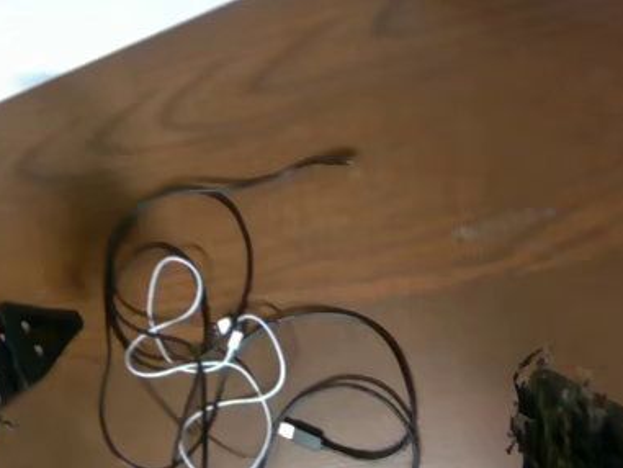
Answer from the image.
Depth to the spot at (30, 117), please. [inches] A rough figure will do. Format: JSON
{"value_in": 24}
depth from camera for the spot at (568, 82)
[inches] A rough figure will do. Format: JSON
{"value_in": 19}
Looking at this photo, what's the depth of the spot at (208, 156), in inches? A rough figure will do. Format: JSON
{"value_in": 22}
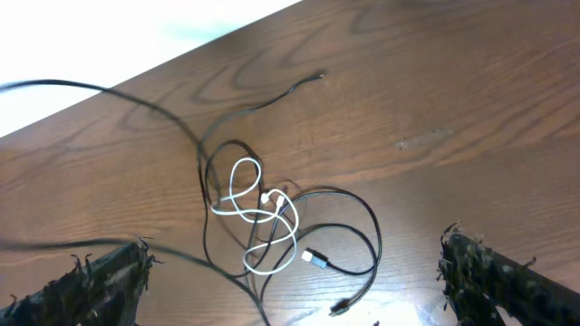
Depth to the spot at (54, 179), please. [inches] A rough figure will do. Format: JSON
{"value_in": 28}
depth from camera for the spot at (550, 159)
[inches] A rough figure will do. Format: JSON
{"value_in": 15}
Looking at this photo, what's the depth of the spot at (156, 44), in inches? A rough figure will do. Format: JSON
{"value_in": 23}
